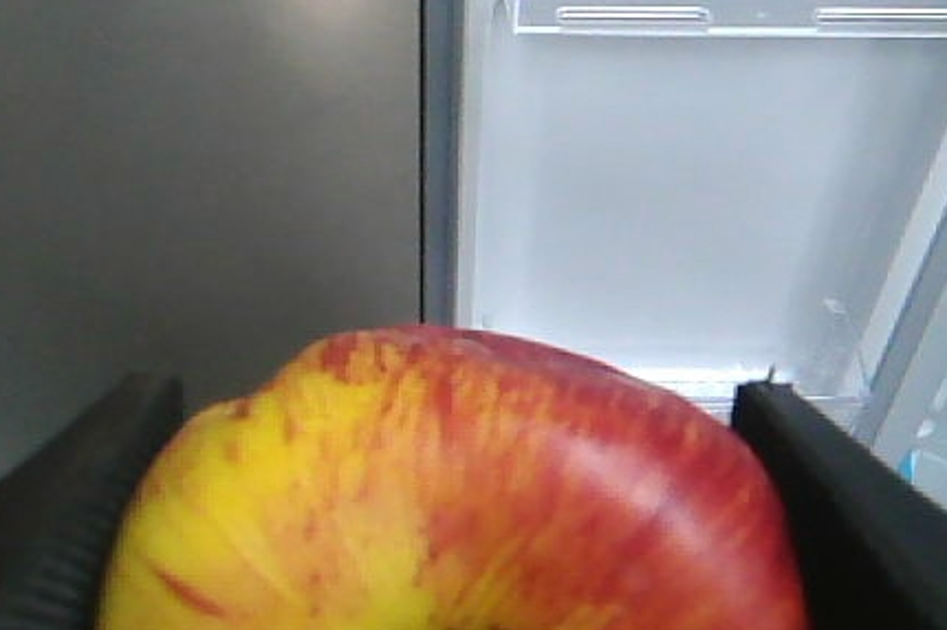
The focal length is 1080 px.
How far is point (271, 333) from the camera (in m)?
1.789
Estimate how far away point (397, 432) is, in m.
0.091
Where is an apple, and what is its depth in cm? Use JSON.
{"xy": [452, 538], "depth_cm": 8.8}
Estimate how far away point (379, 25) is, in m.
2.484
